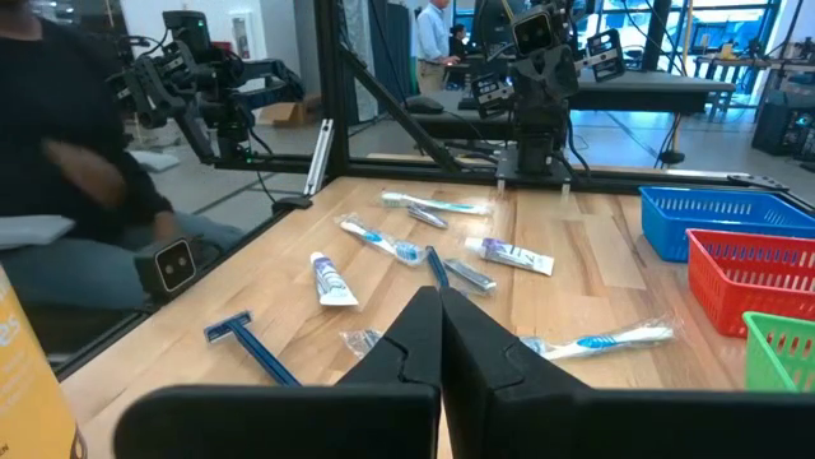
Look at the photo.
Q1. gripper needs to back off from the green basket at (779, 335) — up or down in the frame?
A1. Up

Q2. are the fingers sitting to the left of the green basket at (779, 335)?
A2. Yes

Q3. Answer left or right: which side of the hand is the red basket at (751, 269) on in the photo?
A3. Right

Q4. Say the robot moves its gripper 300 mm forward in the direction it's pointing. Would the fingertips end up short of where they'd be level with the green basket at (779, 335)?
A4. No

